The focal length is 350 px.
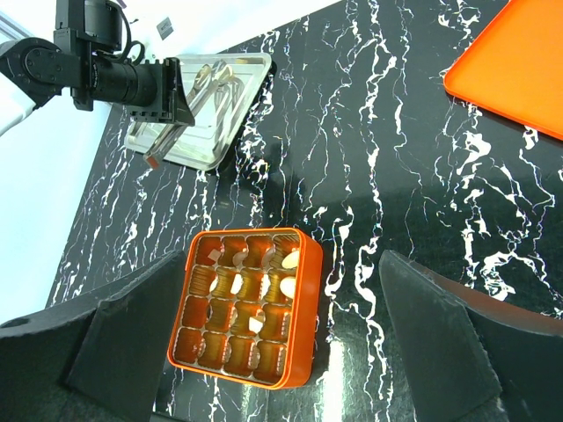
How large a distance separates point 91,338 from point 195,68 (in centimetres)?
80.5

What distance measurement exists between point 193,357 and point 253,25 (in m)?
0.636

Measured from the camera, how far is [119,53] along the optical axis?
0.469 meters

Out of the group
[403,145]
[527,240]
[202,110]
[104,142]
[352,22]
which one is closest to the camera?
[527,240]

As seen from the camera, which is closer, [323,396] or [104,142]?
[323,396]

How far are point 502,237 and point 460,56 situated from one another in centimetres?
24.6

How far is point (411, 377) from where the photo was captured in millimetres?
116

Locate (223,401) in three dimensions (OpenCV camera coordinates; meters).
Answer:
(-0.082, 0.246, 0.451)

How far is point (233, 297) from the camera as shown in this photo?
460mm

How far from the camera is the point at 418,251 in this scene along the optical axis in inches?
15.57

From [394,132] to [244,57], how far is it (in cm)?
38.0

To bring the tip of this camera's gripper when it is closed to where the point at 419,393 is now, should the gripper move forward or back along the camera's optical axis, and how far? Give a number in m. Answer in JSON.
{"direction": "back", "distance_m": 0.040}

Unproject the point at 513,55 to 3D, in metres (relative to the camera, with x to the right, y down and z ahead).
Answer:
(0.281, -0.196, 0.419)

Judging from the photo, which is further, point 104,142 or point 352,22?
point 104,142

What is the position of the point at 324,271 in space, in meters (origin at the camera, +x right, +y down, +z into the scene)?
(0.050, 0.073, 0.446)

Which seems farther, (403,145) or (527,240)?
(403,145)

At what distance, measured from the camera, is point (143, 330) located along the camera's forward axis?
0.107 metres

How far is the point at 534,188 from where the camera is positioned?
35.9cm

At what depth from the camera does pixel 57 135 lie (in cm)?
85.2

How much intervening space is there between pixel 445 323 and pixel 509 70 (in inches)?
17.64

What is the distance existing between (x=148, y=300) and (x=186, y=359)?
1.253 feet

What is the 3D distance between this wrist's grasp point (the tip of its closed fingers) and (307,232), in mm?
331

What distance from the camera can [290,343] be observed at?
0.373 meters

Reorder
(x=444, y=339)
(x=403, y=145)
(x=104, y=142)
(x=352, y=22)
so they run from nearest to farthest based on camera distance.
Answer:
(x=444, y=339), (x=403, y=145), (x=352, y=22), (x=104, y=142)

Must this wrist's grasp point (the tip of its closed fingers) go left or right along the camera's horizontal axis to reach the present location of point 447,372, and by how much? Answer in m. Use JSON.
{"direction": "right", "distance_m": 0.044}

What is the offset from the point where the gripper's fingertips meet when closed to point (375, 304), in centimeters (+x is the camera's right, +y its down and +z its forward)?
(10.6, 8.5, 24.9)

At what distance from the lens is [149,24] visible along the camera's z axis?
0.491 meters
